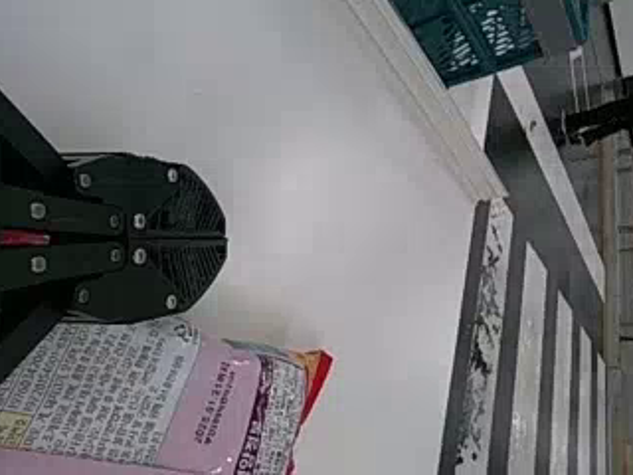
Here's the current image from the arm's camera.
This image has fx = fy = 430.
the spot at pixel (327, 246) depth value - 13in
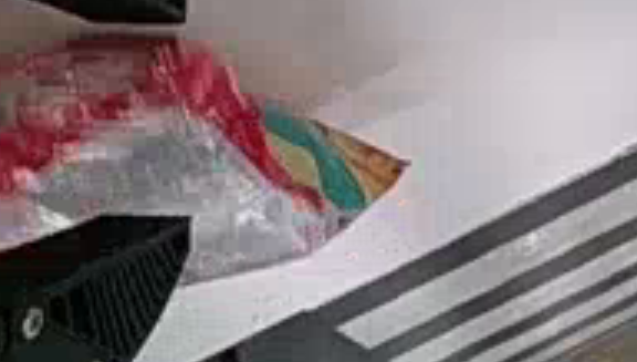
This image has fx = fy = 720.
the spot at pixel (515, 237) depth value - 120in
